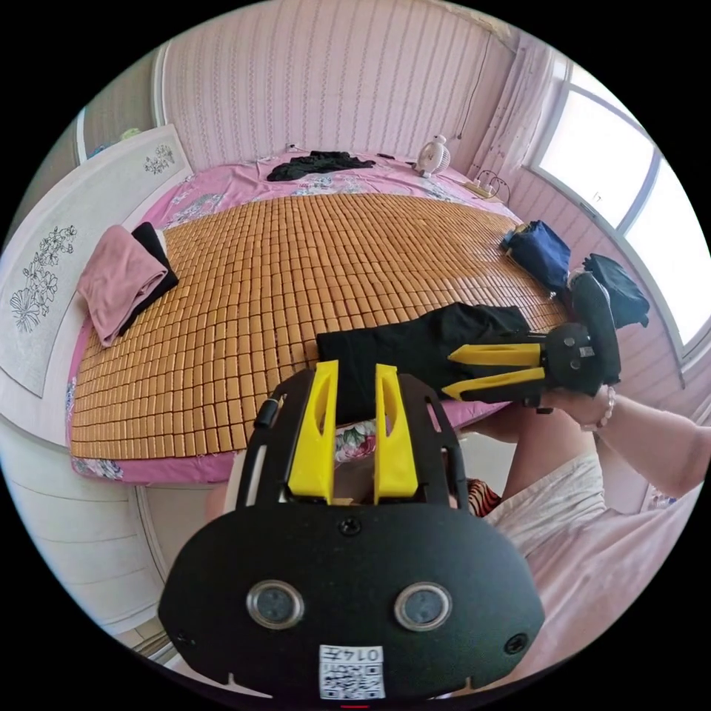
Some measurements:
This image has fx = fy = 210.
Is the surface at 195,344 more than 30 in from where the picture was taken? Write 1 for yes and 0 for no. 0
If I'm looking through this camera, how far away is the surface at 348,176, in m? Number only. 1.054
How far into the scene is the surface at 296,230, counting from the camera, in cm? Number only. 68.5
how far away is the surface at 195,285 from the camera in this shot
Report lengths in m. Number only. 0.534
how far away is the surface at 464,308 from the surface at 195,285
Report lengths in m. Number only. 0.847
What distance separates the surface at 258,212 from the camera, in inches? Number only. 29.4
